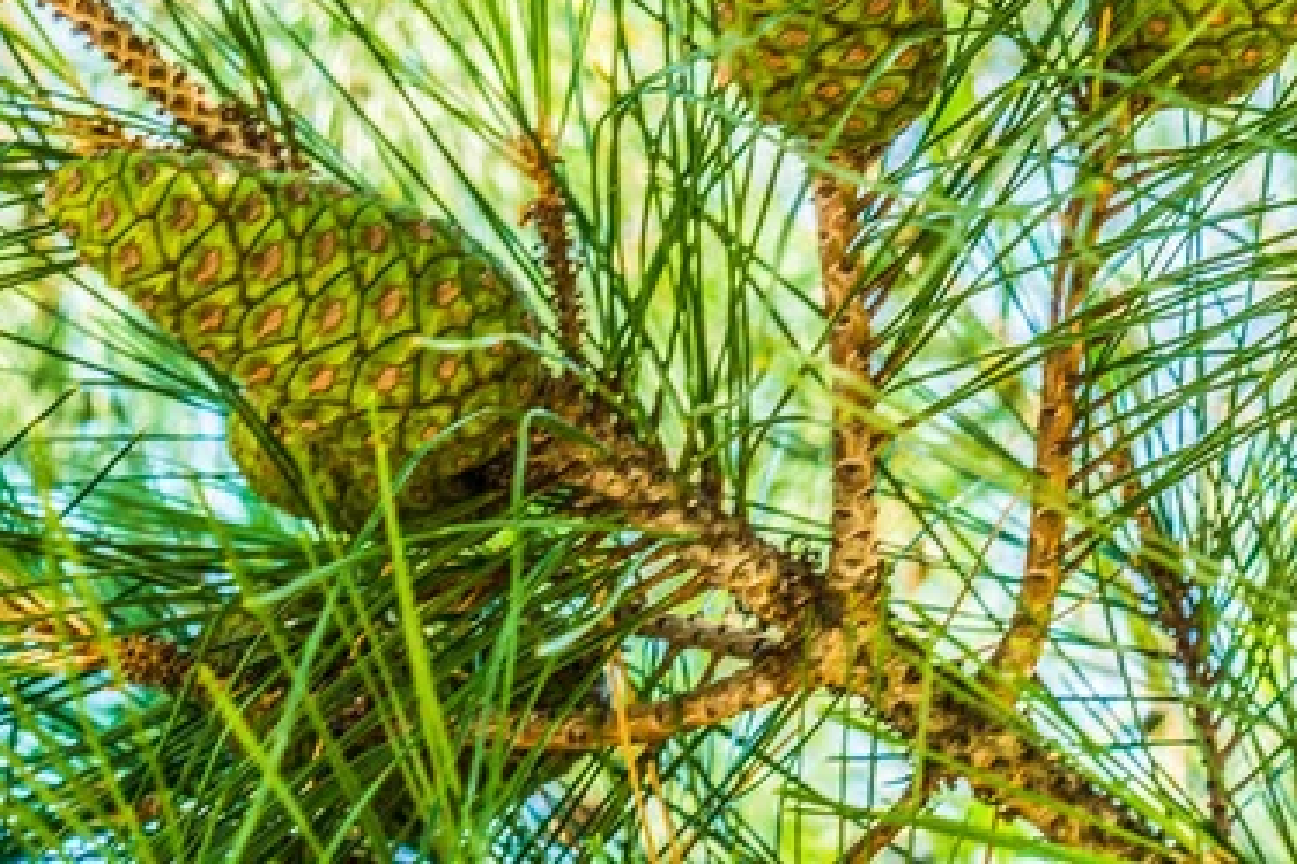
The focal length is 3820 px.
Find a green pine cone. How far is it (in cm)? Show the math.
Location: (313, 320)
Endpoints: (67, 164), (504, 445)
Size in pixels = sqrt((504 - 67)^2 + (445 - 164)^2) = 520 px
Real size ≈ 8.3 cm
Distance from the camera = focal length * real size / size in pixels = 3820 * 8.3 / 520 = 61.0 cm
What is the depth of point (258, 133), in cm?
66.6
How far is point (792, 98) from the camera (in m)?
0.632
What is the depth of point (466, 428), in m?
0.627
